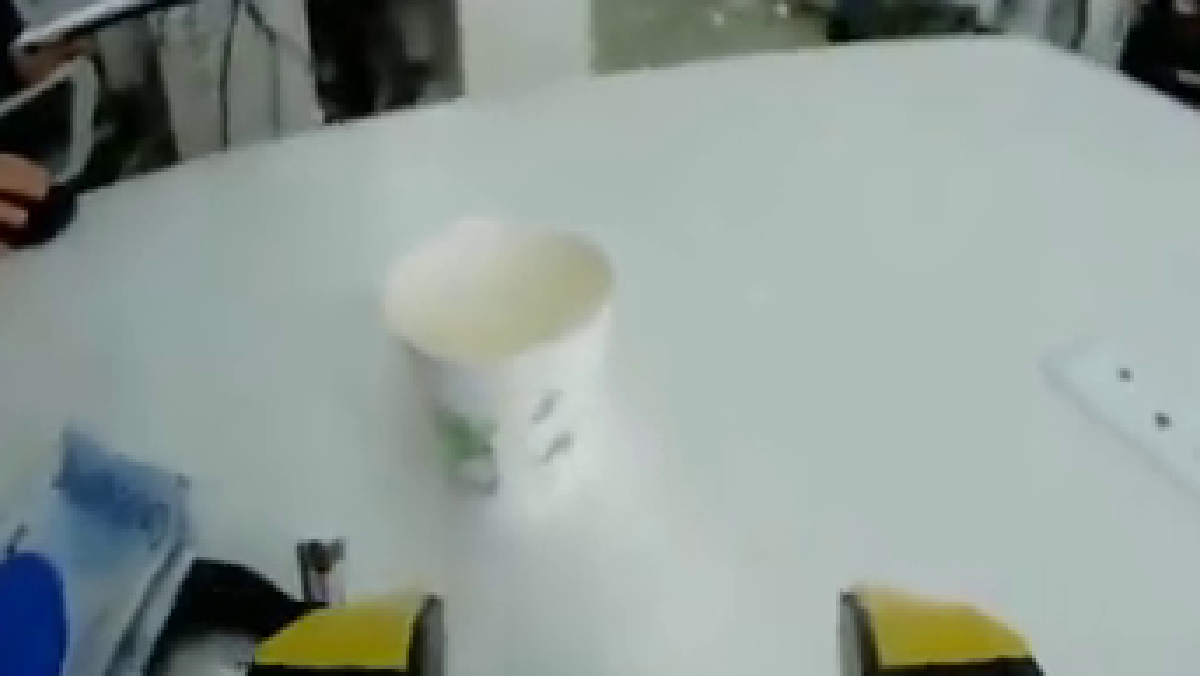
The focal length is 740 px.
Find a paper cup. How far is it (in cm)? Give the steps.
Location: (498, 309)
Edges: (498, 222), (498, 499)
Size in the image = 499 - 222 = 277 px
Physical size: about 9.3 cm
Distance = focal length * physical size / size in the image = 740 * 9.3 / 277 = 24.8 cm
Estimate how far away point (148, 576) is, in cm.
17.2
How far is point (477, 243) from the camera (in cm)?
24.8
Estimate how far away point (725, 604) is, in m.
0.21
